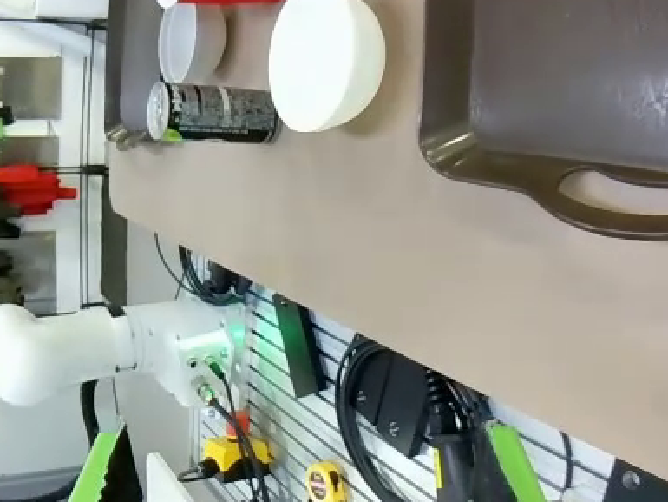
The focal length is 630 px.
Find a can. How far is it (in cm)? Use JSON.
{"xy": [186, 112], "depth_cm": 52.0}
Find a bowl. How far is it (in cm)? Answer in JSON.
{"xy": [328, 35], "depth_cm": 41.5}
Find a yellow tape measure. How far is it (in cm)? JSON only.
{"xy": [328, 490], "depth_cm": 77.6}
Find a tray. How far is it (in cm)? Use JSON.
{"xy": [637, 18], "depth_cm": 26.7}
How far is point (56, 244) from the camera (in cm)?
403.9
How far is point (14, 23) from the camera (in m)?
3.54
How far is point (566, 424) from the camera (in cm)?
33.1
